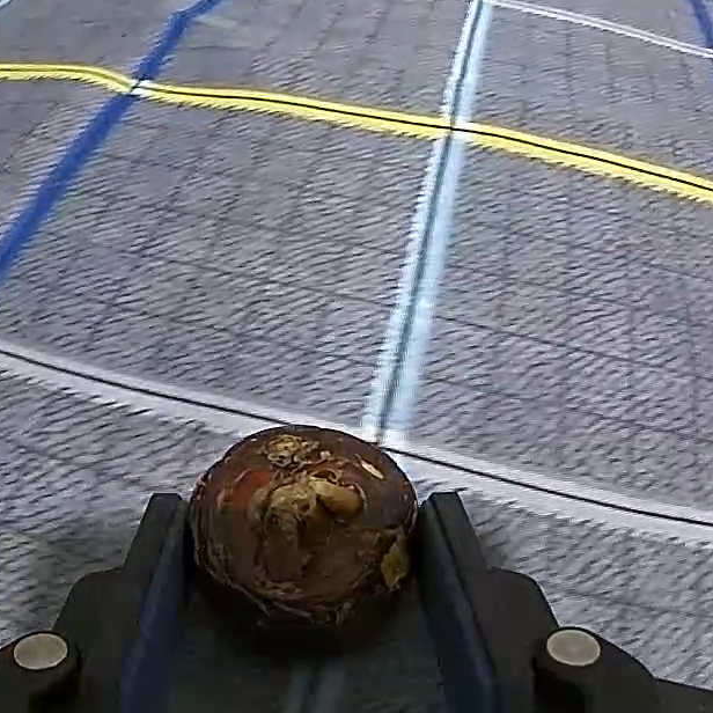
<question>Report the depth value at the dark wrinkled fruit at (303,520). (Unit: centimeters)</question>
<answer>The dark wrinkled fruit at (303,520) sits about 10.5 centimeters away.</answer>
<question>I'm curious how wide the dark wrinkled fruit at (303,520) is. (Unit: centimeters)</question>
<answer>Somewhere near 3.4 centimeters.</answer>
